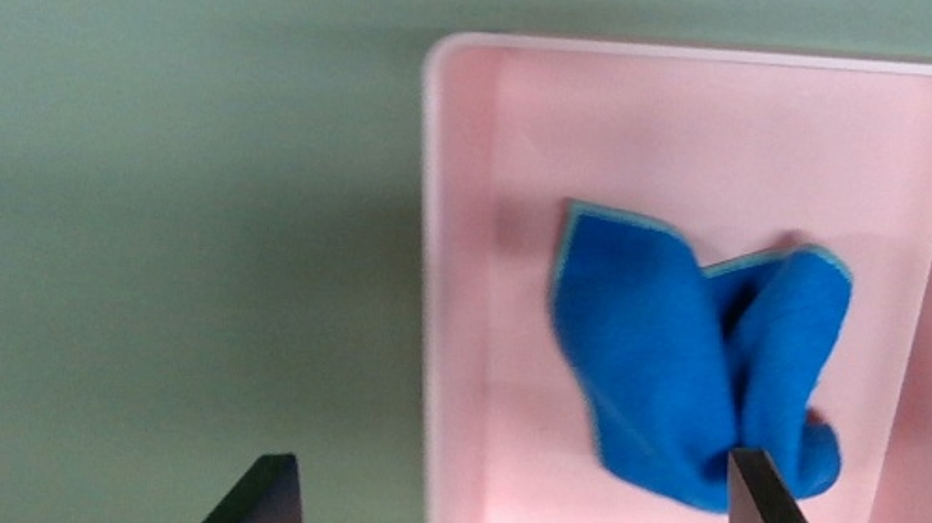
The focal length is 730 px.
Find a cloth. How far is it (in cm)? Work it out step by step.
Position in the image: (697, 362)
Edge pixels: (558, 339), (811, 388)
Apparent span = √((811 − 558)² + (388 − 339)²) = 258 px
Real span ≈ 12.3 cm
Distance from the camera = focal length × real span ÷ apparent span = 730 × 12.3 ÷ 258 = 34.8 cm
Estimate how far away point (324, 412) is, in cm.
41.3
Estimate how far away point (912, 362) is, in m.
0.386
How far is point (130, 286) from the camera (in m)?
0.393
